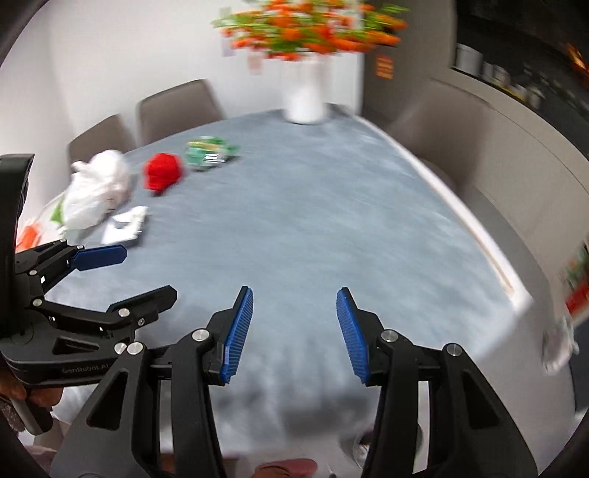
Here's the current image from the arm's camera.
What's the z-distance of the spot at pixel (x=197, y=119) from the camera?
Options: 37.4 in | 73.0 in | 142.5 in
37.4 in
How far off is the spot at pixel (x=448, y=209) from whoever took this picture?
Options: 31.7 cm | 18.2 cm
31.7 cm
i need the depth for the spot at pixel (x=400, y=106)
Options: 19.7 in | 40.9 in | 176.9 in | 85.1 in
85.1 in
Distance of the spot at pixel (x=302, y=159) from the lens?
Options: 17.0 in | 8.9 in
17.0 in
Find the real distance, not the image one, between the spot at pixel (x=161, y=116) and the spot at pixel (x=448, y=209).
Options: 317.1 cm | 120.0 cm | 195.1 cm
120.0 cm
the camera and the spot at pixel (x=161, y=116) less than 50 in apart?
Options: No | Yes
Yes
